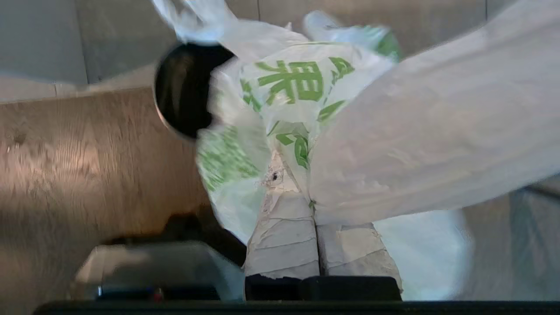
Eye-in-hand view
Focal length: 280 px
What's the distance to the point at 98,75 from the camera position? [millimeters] 827
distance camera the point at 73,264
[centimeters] 88.5
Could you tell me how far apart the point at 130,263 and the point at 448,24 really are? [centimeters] 100.1
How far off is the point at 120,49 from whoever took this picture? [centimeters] 82.0
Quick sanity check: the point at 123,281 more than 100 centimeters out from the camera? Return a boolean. false
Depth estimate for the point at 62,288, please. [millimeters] 895
